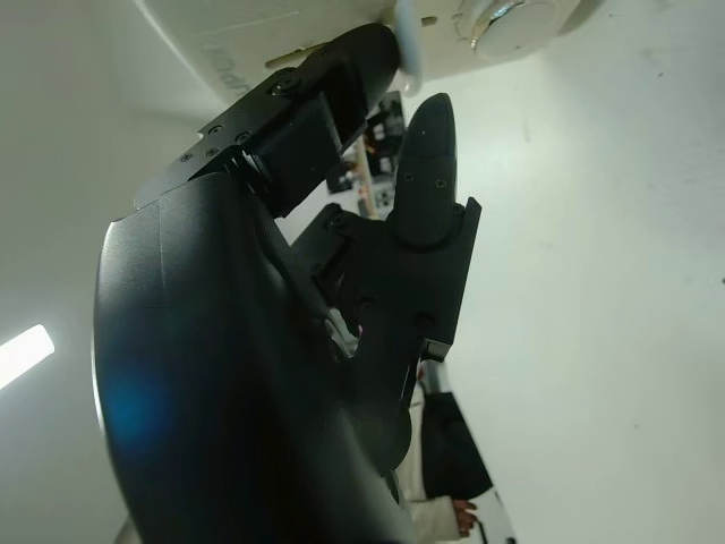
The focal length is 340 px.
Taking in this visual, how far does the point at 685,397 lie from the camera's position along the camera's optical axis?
14.1 cm

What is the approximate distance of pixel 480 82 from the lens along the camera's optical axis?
0.832 feet

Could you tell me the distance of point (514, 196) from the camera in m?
0.249

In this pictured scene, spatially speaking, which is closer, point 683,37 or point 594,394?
point 683,37

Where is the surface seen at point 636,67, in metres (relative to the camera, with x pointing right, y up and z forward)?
(0.107, 0.074, 0.125)

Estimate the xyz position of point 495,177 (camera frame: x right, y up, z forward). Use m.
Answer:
(0.116, 0.070, 0.275)

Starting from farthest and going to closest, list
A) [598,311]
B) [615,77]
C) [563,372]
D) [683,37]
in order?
[563,372], [598,311], [615,77], [683,37]

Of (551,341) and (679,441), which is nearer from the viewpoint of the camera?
(679,441)

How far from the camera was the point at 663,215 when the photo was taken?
132 millimetres

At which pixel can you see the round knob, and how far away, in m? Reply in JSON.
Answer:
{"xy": [499, 20], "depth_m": 0.115}

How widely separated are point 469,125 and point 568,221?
0.145m

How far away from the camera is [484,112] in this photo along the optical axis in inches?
10.33

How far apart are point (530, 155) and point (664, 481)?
191 millimetres

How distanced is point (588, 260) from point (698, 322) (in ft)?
0.206

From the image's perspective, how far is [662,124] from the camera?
0.398ft

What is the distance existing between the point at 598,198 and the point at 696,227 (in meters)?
0.050

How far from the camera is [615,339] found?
0.180 meters

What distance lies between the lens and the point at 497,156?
260 mm
